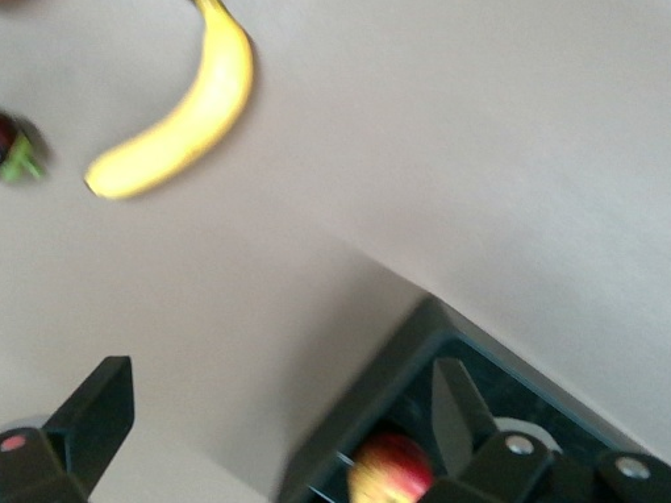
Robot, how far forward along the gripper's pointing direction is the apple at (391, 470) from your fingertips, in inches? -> Still 9.0 in.
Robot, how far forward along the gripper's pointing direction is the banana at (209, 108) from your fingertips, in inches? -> Still 9.6 in.
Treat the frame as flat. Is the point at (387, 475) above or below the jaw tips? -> The point at (387, 475) appears below the jaw tips in the frame.
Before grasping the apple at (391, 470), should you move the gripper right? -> yep
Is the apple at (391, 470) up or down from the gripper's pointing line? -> Move the gripper down.
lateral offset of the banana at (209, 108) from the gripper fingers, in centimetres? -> It comes to 7.2 cm left.
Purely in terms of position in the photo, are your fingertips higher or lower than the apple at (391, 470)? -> The fingertips are higher in the photo.
